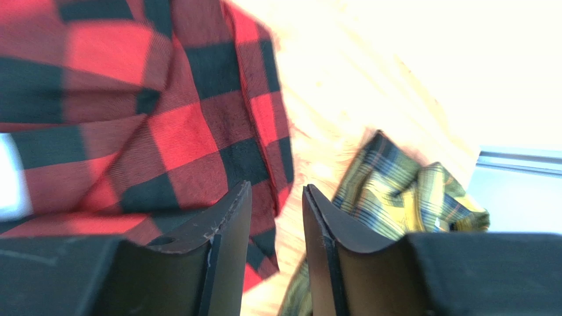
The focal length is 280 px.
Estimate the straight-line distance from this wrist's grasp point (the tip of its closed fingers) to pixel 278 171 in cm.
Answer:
10.3

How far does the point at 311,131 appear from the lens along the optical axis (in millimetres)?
279

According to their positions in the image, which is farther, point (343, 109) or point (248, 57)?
point (343, 109)

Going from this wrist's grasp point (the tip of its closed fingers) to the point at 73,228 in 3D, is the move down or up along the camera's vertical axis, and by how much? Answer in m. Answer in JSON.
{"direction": "down", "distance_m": 0.028}

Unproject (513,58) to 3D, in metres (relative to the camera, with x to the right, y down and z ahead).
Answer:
(0.284, -0.119, 0.337)

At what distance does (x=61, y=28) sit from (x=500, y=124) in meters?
0.54

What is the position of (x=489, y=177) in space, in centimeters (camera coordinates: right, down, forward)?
(35.9, 3.5, 47.4)

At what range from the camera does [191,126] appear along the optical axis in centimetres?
21.7

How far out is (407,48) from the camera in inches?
13.29

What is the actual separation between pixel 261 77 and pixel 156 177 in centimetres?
11.4

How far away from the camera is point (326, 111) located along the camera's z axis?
0.29m

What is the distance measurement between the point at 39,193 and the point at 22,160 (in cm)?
2.2

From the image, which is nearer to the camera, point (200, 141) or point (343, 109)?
point (200, 141)

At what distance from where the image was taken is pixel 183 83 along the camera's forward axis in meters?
0.21

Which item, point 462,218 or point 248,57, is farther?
point 462,218

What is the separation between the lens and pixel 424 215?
0.31 m

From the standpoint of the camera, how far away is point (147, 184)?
202mm

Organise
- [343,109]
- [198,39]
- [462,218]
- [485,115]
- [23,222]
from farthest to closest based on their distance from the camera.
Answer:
[485,115] → [462,218] → [343,109] → [198,39] → [23,222]

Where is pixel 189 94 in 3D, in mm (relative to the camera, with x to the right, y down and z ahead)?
(-66, -48, 213)

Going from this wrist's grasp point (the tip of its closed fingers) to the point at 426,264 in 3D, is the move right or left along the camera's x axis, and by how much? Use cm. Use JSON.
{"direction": "right", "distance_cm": 1.8}

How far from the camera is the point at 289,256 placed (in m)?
0.28

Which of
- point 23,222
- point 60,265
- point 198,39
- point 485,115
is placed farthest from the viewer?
point 485,115

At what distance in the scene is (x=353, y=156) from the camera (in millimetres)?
313

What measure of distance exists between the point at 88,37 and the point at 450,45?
15.23 inches

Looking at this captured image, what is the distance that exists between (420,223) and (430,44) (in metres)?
0.22

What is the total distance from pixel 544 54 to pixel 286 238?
356 millimetres

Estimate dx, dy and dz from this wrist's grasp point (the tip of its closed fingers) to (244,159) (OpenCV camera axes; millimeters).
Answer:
(-27, -15, 92)
